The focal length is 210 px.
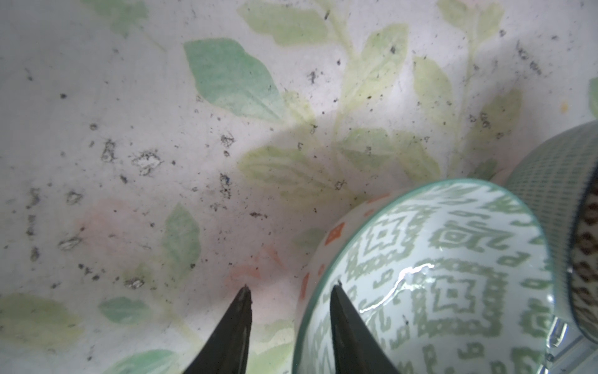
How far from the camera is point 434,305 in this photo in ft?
0.40

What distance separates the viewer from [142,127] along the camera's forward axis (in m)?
0.10

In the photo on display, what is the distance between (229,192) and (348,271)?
76mm

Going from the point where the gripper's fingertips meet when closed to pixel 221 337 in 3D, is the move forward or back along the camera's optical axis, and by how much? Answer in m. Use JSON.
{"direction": "back", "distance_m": 0.028}

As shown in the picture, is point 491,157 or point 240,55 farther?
point 491,157

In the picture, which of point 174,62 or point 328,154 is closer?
point 174,62

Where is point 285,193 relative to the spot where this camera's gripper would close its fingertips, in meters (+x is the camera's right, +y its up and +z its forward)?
(-0.002, 0.044, 0.023)

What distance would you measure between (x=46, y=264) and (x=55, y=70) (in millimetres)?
79

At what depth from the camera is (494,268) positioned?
10.4cm

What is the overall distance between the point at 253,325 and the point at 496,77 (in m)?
0.22

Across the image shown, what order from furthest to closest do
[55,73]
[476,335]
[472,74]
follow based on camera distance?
[472,74] → [476,335] → [55,73]

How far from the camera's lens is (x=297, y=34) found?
109 mm

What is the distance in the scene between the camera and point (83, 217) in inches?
3.76

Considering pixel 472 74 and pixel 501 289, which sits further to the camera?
pixel 472 74

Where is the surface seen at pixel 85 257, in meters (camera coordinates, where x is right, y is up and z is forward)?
(-0.096, -0.034, 0.098)

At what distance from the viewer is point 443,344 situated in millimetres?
116

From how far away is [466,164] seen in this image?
145 mm

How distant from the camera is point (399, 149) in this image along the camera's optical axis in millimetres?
131

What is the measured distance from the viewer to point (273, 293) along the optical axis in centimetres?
12.2

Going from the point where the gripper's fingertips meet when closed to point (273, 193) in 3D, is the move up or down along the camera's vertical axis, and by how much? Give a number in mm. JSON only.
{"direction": "up", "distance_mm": 44}

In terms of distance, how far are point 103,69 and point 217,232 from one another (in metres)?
0.09

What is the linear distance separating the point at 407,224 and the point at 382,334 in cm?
6.4

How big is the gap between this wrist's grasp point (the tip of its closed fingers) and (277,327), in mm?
44

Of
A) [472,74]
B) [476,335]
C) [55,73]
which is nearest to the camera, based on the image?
[55,73]

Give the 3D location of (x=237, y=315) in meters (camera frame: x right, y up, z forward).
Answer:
(-0.019, -0.045, 0.075)

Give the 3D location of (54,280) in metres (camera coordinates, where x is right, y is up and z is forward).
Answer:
(-0.108, -0.043, 0.096)

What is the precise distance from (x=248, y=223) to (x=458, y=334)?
128 millimetres
